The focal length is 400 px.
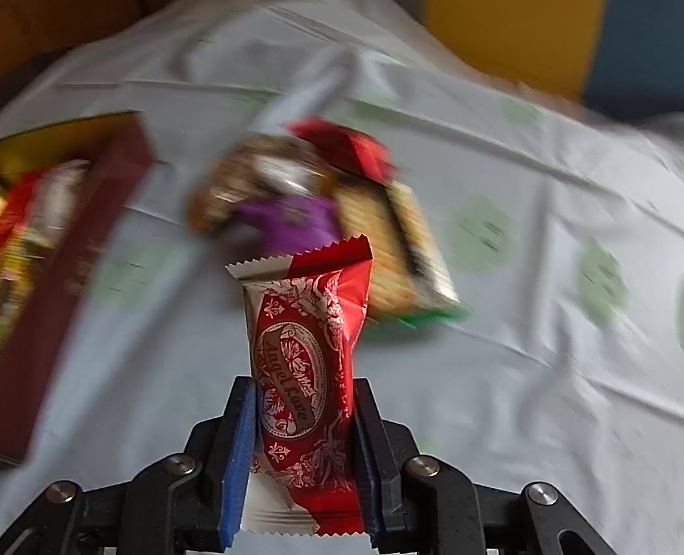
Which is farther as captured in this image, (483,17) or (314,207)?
(483,17)

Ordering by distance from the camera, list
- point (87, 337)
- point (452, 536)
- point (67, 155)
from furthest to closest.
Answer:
point (67, 155) > point (87, 337) > point (452, 536)

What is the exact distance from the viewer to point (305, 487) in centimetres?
10.0

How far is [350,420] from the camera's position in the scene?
0.339 ft

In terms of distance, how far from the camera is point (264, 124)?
1.023 ft

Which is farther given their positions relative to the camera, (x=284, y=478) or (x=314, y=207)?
(x=314, y=207)

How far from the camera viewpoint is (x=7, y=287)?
18.0 centimetres

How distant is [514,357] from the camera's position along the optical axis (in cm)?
20.7

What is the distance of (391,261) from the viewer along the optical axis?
0.218 meters

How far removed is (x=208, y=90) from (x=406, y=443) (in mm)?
386

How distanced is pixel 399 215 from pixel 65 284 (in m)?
0.212

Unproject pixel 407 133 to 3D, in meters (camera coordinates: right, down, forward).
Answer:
(0.054, -0.116, 0.303)

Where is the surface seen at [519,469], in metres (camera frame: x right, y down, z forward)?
(0.094, 0.097, 0.173)

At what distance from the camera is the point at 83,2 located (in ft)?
2.393

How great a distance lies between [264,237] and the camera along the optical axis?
0.218m

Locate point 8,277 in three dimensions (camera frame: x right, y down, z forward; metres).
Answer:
(-0.205, -0.001, 0.184)

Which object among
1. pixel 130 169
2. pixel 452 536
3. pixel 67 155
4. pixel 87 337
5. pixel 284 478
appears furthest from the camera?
pixel 67 155

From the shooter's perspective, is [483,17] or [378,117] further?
[483,17]

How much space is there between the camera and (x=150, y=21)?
578mm

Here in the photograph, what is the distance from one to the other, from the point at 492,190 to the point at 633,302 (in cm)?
13.2

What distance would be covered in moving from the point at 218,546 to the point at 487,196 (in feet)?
0.879

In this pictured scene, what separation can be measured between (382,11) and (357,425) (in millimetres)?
728

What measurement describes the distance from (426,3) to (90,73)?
0.682m
